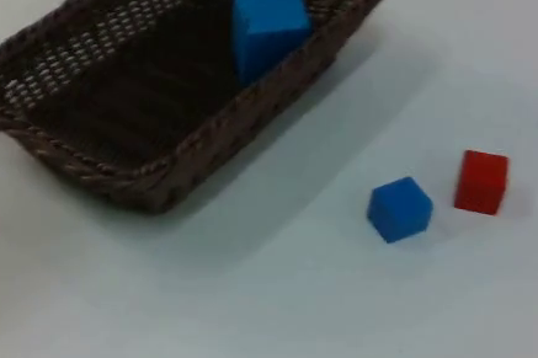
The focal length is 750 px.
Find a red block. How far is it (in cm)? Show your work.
Pixel: (481, 187)
Opposite edges: (476, 212), (488, 154)
Apparent span = √((488 - 476)² + (212 - 154)²) = 59 px
Real span ≈ 3.9 cm
Distance from the camera = focal length · real span / apparent span = 750 · 3.9 / 59 = 49.6 cm
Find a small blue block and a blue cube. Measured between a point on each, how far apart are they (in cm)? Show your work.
Small blue block: pixel (399, 208), depth ≈ 47.9 cm
Blue cube: pixel (270, 17), depth ≈ 56.9 cm
Offset across the image ≈ 16.3 cm
Depth offset = 56.9 - 47.9 = 9.0 cm
Straight-line distance = √(offset across the image² + depth offset²) = √(16.3² + 9.0²) = 18.6 cm
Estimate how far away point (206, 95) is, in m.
0.594
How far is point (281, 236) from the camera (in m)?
0.501
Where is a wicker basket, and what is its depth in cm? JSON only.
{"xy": [117, 89], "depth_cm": 60.5}
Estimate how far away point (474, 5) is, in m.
0.663
